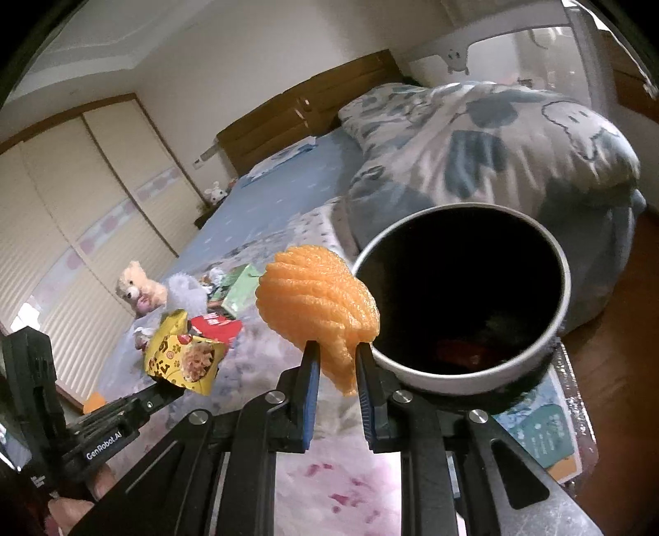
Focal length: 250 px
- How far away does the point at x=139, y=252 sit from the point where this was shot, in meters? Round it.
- 1.56m
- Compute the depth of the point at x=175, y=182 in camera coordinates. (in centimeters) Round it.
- 208cm
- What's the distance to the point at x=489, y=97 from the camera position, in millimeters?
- 370mm
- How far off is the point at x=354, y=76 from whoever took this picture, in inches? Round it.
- 64in
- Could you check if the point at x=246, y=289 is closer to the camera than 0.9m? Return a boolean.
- true
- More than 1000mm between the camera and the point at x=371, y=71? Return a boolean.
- true
